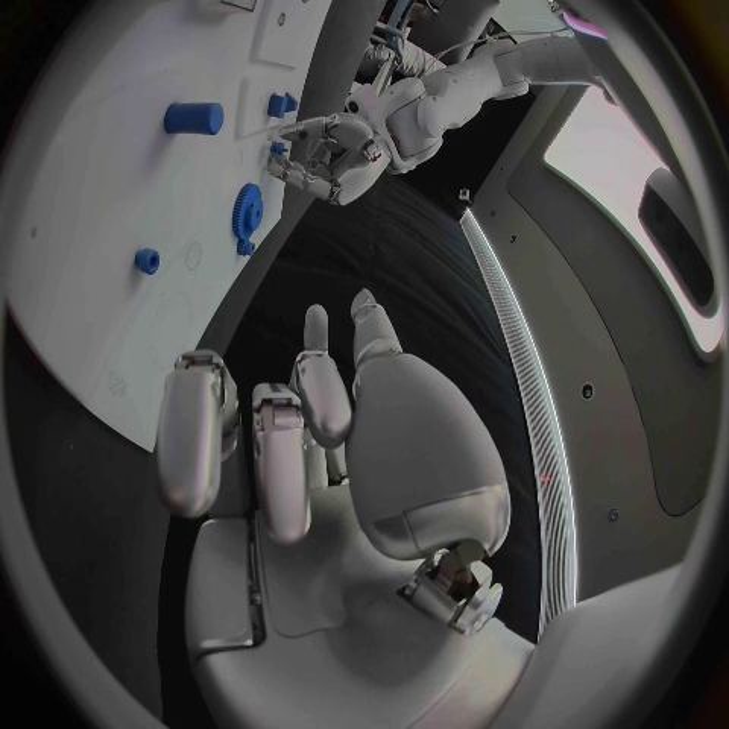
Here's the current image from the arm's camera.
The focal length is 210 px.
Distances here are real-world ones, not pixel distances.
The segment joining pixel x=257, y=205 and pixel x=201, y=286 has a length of 10.9 centimetres.
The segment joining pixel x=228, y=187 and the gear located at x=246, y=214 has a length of 4.6 centimetres.
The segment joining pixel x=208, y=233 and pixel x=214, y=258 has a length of 3.3 centimetres.
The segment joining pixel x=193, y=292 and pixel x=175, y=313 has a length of 3.1 centimetres.
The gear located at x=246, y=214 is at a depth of 20.7 centimetres.
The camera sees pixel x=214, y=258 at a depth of 19.0 centimetres.
